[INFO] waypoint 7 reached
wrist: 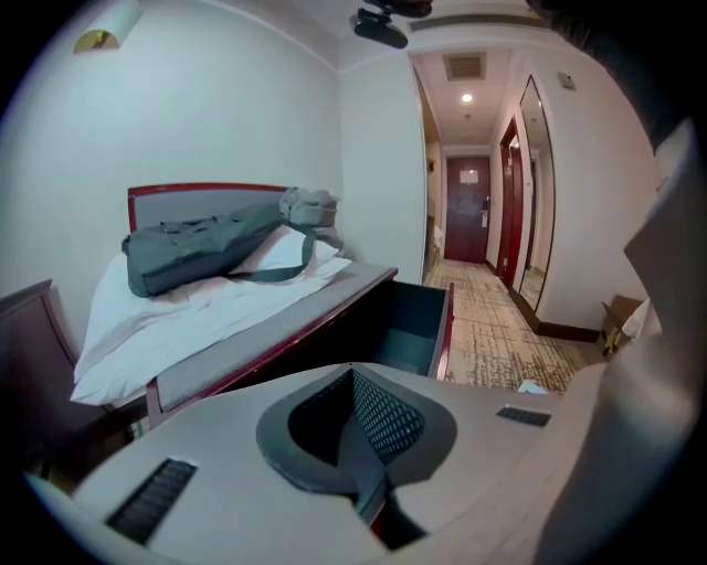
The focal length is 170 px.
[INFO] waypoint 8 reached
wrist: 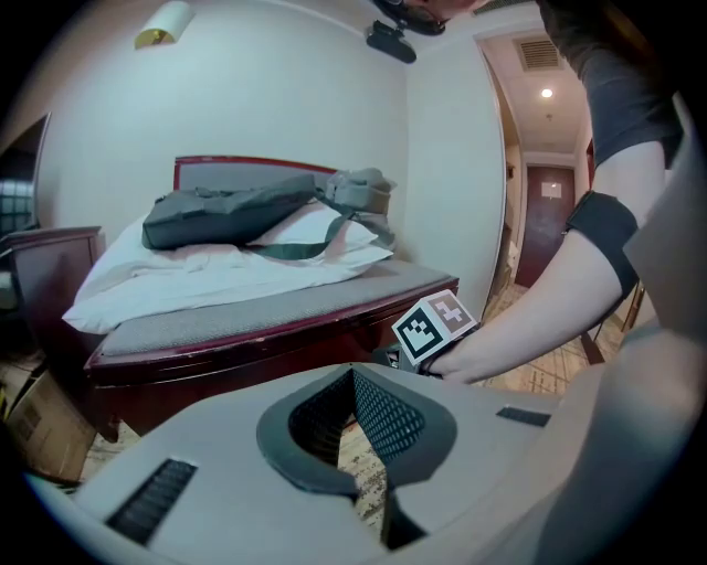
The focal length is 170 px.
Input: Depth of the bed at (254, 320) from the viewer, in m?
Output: 0.23
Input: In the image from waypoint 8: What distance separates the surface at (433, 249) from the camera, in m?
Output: 1.05
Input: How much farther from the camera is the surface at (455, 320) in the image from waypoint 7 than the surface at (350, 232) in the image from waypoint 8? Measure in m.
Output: 0.67
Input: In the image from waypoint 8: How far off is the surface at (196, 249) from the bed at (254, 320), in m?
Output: 0.25
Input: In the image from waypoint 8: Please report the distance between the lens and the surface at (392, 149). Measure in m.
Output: 0.94
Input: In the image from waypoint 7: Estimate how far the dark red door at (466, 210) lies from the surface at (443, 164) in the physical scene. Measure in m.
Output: 0.96
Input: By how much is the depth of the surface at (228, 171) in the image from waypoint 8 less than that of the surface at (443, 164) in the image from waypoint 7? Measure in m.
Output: 2.02
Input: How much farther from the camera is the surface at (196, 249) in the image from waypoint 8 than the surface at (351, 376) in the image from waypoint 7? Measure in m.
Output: 0.20
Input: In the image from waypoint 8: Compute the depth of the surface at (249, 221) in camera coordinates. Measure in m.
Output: 0.35
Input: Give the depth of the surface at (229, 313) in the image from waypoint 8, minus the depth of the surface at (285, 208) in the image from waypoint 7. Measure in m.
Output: -0.48
